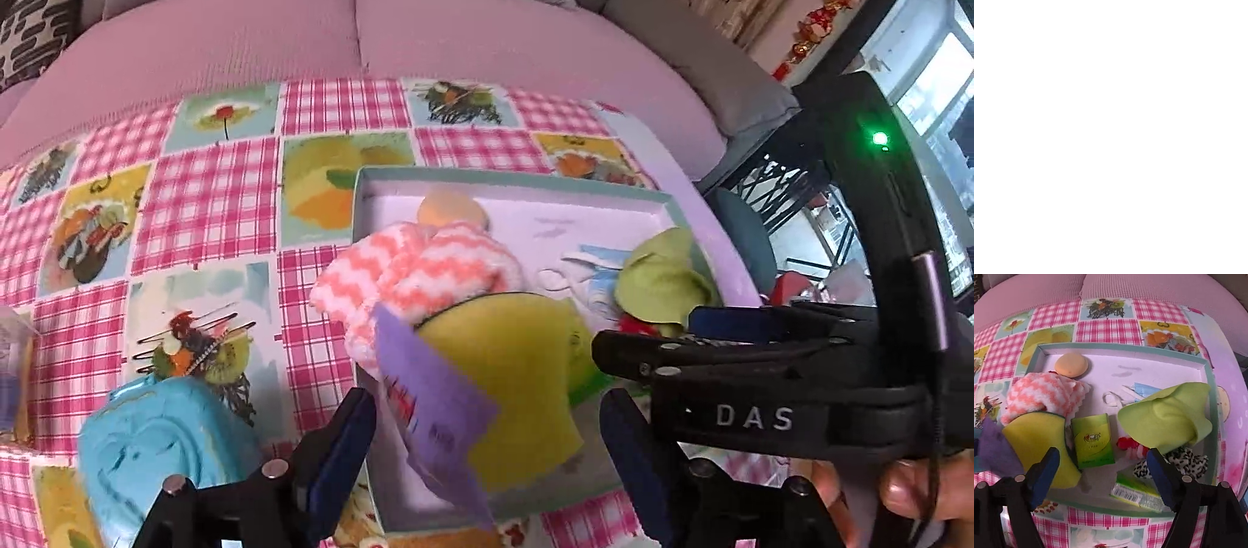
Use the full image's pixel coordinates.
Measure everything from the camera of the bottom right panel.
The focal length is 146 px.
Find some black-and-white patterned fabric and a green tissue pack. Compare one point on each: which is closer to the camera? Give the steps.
Black-and-white patterned fabric: at (1184, 460), depth ~ 12.5 cm
Green tissue pack: at (1093, 441), depth ~ 17.1 cm
Compare the depths: 12.5 < 17.1
Closer: black-and-white patterned fabric
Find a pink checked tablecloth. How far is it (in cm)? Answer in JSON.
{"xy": [1109, 329], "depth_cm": 24.6}
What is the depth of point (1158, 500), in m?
0.125
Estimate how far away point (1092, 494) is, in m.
0.176
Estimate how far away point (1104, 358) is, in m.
0.223
